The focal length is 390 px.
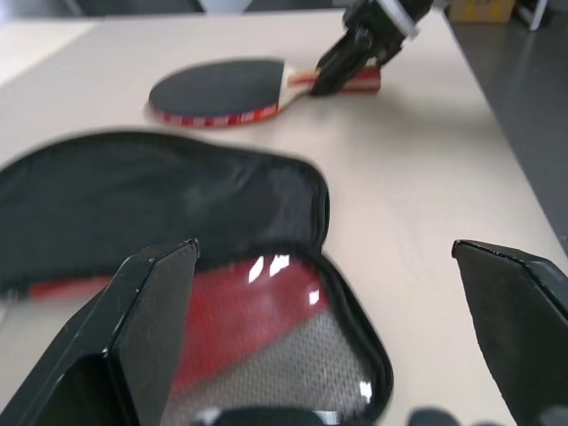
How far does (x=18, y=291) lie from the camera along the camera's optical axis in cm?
24.0

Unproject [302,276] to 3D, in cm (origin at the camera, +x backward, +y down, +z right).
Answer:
(-22.6, 3.7, 1.1)

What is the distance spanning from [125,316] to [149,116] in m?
0.394

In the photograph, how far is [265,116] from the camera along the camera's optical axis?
39.4cm

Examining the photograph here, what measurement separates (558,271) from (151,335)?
0.077 meters

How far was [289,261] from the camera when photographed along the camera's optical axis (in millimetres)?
231

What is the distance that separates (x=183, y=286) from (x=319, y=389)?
4.71 inches

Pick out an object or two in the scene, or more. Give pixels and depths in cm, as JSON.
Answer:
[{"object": "floppy case", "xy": [156, 198], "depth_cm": 30.5}]

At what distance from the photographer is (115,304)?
0.066 metres

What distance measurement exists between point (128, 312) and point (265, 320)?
5.92 inches

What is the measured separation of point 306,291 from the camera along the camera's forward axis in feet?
0.723

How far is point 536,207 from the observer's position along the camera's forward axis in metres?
0.272

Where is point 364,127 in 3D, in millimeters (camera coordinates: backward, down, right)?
(-368, -81, 76)

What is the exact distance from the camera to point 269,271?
226mm

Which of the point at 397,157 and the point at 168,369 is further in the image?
the point at 397,157

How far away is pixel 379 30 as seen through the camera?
35.3 centimetres

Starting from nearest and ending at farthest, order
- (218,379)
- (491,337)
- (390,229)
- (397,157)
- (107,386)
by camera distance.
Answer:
(107,386) < (491,337) < (218,379) < (390,229) < (397,157)

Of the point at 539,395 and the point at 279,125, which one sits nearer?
the point at 539,395
